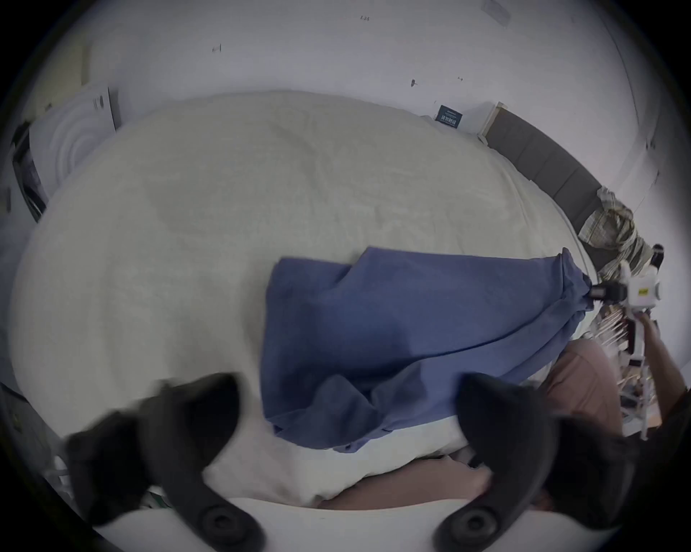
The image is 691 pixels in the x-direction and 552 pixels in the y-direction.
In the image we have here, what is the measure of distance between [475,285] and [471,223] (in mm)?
134

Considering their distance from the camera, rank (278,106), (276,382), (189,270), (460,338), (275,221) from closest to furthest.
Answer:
(276,382)
(189,270)
(460,338)
(275,221)
(278,106)

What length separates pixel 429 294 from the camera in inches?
7.58

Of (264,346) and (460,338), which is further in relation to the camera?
(460,338)

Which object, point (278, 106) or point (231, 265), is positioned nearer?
point (231, 265)

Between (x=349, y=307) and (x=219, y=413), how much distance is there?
0.123 meters

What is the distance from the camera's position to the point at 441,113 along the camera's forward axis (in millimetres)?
882

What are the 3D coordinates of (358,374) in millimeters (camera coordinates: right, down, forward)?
(9, 74, 144)

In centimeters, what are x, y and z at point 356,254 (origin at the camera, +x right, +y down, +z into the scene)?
(1.0, -2.2, 19.9)

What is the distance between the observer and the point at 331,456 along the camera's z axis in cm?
11.3

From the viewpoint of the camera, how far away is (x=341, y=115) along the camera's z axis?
45.5cm

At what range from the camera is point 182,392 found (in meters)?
0.050

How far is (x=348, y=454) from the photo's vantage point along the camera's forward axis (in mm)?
116

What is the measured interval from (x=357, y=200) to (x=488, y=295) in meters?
0.202

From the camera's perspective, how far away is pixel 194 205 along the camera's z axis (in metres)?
0.189

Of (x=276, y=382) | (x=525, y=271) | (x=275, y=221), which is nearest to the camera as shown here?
(x=276, y=382)

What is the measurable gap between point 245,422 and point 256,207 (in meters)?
0.206

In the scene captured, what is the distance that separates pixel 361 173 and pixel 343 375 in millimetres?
267

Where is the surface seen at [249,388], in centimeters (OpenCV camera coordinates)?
(-7.0, 8.1, 12.4)

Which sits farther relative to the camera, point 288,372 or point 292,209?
point 292,209

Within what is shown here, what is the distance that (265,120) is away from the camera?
1.125ft

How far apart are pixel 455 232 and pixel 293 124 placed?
1.242 ft

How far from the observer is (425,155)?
0.401 m
